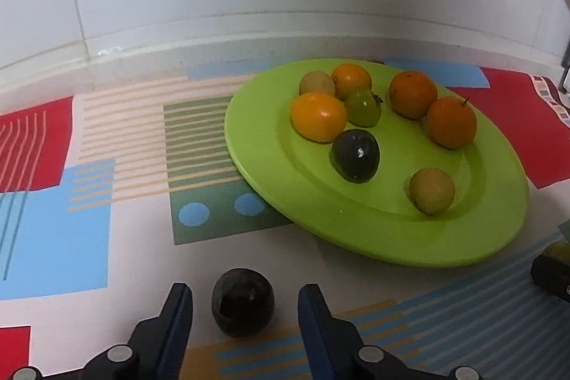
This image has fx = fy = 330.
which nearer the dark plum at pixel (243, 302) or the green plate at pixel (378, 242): The dark plum.
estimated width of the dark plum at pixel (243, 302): 2.5 cm.
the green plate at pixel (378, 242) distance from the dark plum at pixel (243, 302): 6.8 cm.
